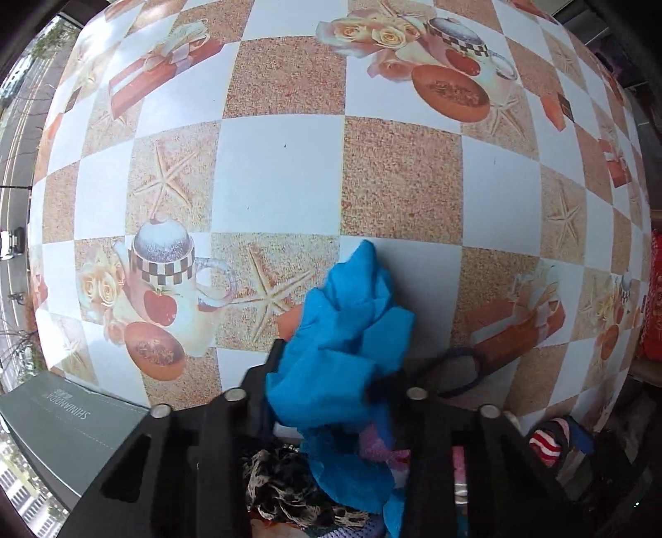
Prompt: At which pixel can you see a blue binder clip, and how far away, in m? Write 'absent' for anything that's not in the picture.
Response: absent

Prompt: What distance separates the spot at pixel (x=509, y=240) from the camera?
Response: It's 0.119 metres away.

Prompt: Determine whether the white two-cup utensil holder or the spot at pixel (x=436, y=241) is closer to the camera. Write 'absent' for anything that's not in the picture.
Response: absent

